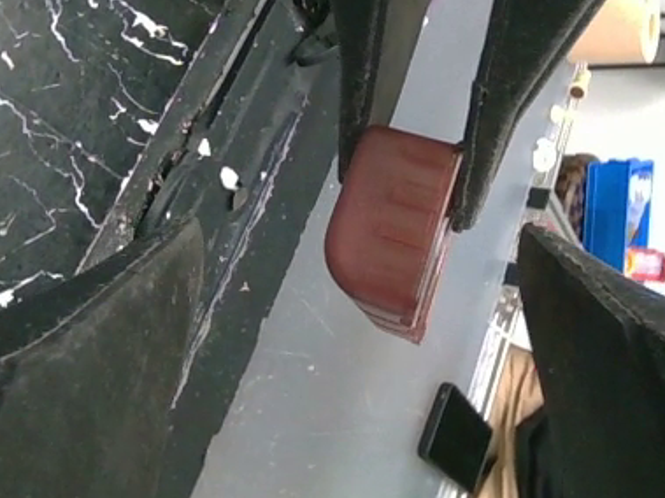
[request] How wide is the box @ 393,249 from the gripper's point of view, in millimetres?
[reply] 25 mm.
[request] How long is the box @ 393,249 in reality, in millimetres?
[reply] 39 mm.
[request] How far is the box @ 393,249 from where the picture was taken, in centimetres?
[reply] 13.9 cm.
